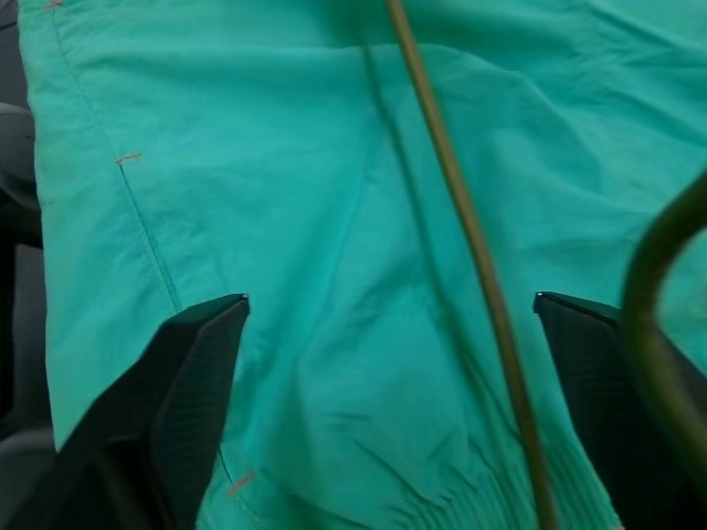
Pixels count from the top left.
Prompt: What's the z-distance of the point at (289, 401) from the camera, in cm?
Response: ~13.0 centimetres

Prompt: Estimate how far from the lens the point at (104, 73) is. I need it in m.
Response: ~0.178 metres

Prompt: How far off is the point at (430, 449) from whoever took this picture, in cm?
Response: ~12.6 centimetres

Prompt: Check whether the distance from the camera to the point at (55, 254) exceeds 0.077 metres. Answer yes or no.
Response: Yes

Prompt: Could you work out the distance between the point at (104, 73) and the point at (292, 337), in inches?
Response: ~5.4 inches

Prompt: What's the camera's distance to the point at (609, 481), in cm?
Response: ~7.3 centimetres

